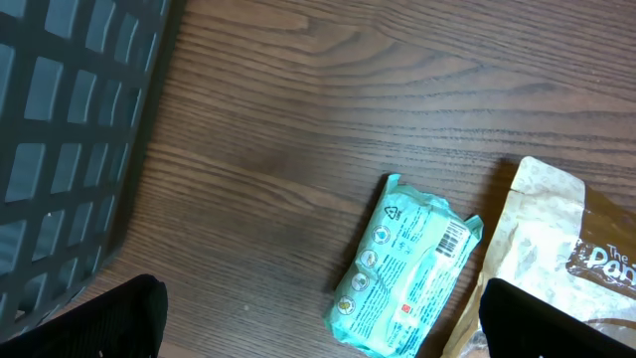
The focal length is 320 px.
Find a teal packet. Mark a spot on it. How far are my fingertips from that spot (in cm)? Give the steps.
Where the fingertips would meet: pixel (316, 294), depth ≈ 9.5 cm
Teal packet: pixel (418, 243), depth ≈ 22.6 cm
Ahead = object depth - fingertip depth = 22.6 - 9.5 = 13.1 cm
Right of the fingertips ≈ 7.1 cm
Down from the fingertips ≈ 1.1 cm
Distance = sqrt(ahead^2 + right^2 + down^2) = sqrt(13.1^2 + 7.1^2 + 1.1^2) = 14.9 cm
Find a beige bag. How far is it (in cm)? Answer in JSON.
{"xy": [561, 249], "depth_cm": 19.7}
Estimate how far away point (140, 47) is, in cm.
19.0
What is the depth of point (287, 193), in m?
0.253
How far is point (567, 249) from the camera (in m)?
0.196
